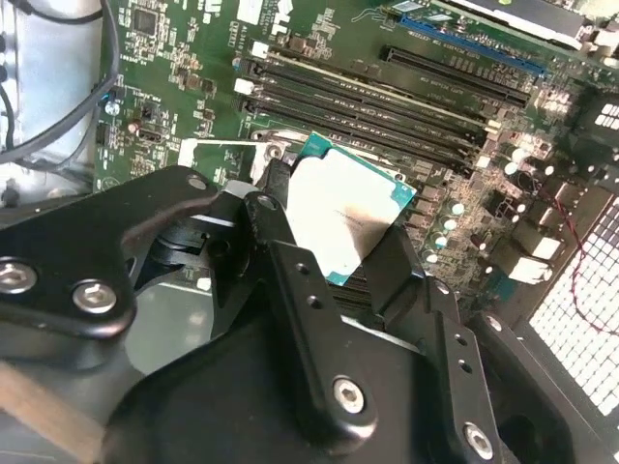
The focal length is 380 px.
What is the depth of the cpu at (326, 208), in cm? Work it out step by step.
Physical size: about 4.1 cm
Opposite edges: (288, 186), (379, 239)
Size in the image = sqrt((379 - 288)^2 + (239 - 186)^2) = 105 px
Depth = focal length * physical size / size in the image = 380 * 4.1 / 105 = 14.8 cm
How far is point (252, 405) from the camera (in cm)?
6.2
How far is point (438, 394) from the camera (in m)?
0.08
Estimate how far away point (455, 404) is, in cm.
7.3
